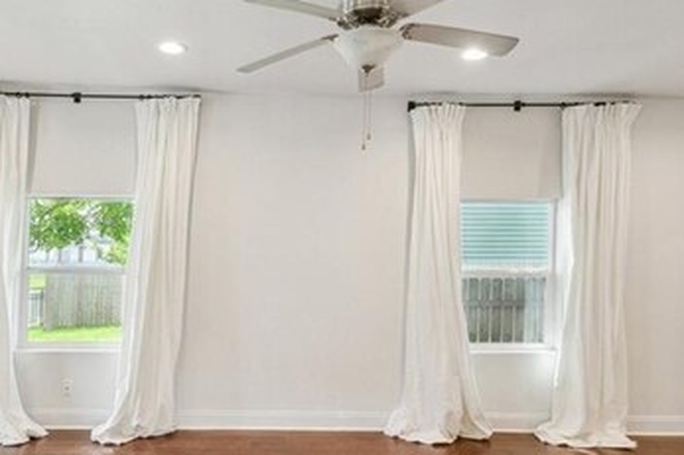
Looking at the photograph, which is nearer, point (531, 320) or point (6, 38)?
point (6, 38)

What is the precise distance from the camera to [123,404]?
3825mm

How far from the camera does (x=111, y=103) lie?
4.18m

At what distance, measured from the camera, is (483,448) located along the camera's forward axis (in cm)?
406

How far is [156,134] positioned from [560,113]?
313cm

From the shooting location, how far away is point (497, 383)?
178 inches

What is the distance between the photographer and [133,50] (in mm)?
3413

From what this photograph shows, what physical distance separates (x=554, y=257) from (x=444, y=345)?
122 centimetres

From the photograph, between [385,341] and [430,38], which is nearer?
[430,38]

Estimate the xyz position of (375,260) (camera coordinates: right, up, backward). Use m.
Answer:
(0.24, -0.27, -4.44)

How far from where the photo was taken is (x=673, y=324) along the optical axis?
465 cm

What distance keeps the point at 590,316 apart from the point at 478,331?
0.82 metres

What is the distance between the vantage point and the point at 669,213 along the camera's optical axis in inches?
185

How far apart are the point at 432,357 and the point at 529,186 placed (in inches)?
61.7

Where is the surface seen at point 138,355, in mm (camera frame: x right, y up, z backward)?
(-1511, -949, -3919)

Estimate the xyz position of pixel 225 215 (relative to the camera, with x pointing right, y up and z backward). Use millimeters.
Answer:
(-930, 88, -4301)

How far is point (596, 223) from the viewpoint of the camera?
448cm

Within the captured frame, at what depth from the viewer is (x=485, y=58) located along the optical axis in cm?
370

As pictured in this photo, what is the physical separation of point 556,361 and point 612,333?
0.44 metres

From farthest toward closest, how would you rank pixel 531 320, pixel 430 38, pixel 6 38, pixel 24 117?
pixel 531 320 > pixel 24 117 > pixel 6 38 > pixel 430 38

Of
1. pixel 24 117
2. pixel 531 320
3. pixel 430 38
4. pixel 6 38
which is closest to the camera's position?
pixel 430 38

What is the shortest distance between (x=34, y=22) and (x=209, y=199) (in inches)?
68.5
